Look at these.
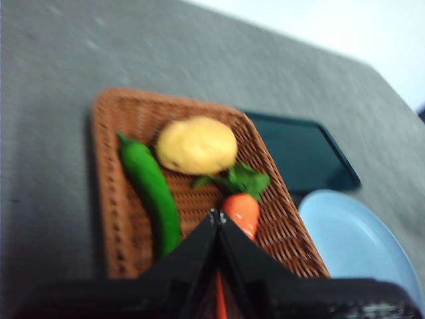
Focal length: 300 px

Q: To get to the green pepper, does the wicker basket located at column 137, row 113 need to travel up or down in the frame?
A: down
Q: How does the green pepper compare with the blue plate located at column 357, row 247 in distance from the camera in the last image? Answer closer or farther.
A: closer
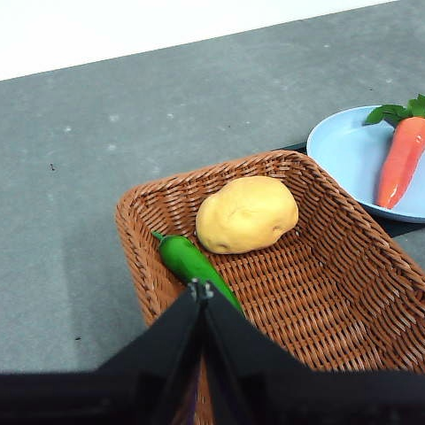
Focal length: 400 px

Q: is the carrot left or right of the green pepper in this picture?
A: right
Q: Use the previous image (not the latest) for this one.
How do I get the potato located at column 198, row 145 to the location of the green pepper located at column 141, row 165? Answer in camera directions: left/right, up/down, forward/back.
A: left: 0.054 metres, then down: 0.020 metres, then back: 0.017 metres
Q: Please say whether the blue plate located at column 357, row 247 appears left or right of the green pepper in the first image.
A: right
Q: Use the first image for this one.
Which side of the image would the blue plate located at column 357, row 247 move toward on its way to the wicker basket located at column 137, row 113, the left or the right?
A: left
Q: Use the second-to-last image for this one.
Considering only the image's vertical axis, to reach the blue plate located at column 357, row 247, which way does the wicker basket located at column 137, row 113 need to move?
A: down
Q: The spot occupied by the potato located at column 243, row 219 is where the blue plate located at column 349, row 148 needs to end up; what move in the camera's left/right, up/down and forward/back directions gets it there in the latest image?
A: left: 0.147 metres, then down: 0.085 metres, then back: 0.163 metres
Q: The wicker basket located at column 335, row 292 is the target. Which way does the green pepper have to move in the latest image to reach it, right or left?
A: right
